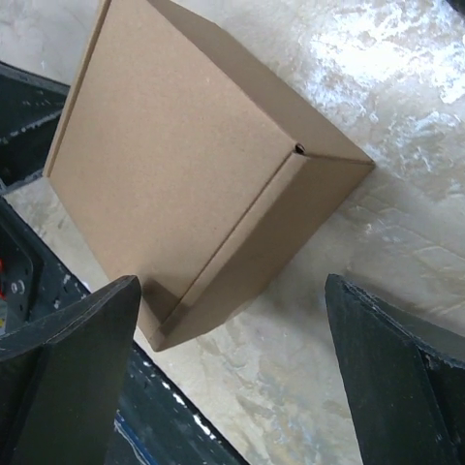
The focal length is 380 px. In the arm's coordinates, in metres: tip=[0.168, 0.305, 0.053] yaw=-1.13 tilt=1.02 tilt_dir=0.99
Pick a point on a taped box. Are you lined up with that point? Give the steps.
Taped box: at (195, 171)
Where the gripper would land, going straight down: (230, 284)
Error right in the image ≈ 0.004 m
Error up in the image ≈ 0.041 m
Image right, in the arm's axes = (cos(yaw), sin(yaw)) = (cos(-1.13), sin(-1.13)) = (0.427, -0.904)
Image up, in the arm's axes = (-sin(yaw), cos(yaw)) = (0.904, 0.427)
Move = error right × image right + error up × image up = 0.004 × (0.427, -0.904) + 0.041 × (0.904, 0.427) = (0.039, 0.014) m
Target = tip + move = (0.168, 0.305) + (0.039, 0.014) = (0.207, 0.319) m
Distance to move = √(0.039² + 0.014²) = 0.041 m
Lined up (within 0.02 m)? 0.041 ≥ 0.02, so no
